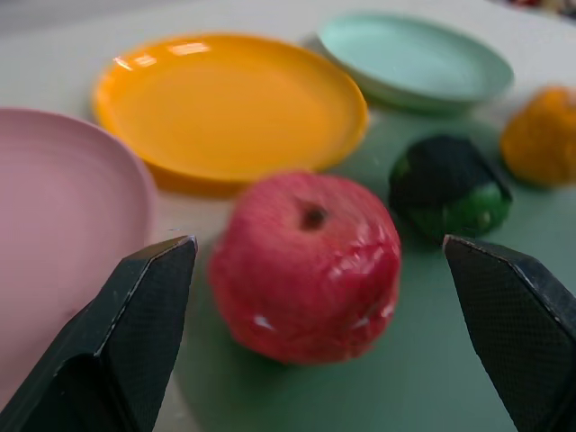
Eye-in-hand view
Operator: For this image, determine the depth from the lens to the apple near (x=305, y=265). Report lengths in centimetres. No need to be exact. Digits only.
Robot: 11
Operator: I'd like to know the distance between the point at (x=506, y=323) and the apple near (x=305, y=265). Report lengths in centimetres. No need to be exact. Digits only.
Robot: 6
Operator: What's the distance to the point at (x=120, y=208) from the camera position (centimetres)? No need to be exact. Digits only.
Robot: 19
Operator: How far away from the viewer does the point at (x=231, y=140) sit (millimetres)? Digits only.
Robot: 254
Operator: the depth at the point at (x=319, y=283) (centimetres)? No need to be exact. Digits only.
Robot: 11
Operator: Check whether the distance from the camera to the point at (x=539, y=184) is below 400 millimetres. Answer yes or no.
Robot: yes
